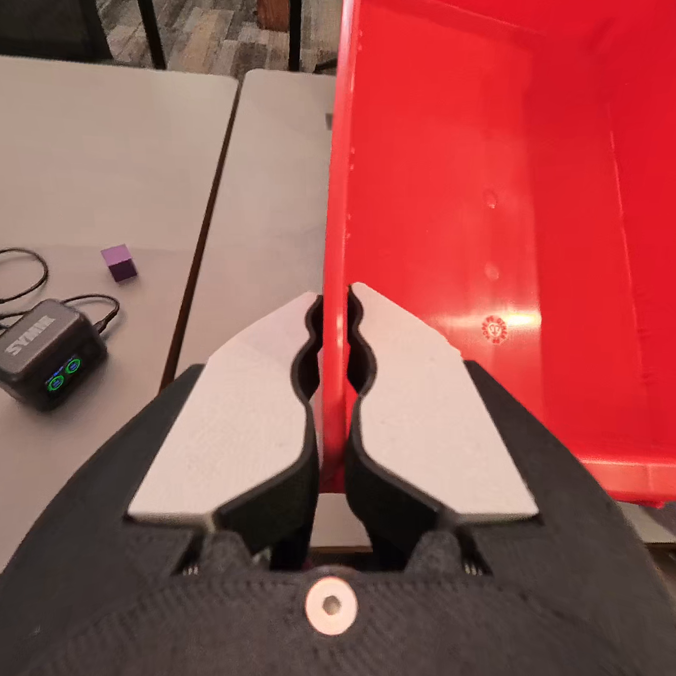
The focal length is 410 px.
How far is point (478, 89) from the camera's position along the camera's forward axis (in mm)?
243

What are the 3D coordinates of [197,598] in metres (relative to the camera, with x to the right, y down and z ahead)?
(-0.017, 0.032, 0.051)

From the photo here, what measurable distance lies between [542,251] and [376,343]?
0.583 ft

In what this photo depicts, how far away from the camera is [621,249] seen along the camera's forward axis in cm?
24.4

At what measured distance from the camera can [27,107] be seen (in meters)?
0.591

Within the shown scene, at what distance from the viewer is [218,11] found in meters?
2.567

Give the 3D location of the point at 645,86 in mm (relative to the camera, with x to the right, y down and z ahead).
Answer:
(186, -152, 243)

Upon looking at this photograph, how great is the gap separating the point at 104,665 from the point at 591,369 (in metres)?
0.242

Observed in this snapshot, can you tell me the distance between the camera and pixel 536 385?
214 mm

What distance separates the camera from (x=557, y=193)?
0.794ft

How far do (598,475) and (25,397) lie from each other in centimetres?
37.9

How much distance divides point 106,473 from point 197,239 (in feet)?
1.467

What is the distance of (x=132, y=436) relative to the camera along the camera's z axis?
76mm

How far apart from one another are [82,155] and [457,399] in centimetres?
64.5

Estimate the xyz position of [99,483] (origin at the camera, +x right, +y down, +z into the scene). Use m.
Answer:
(-0.039, 0.024, 0.068)

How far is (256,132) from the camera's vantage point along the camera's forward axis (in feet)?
1.978

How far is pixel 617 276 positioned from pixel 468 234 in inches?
3.78

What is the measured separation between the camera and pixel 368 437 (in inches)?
2.99
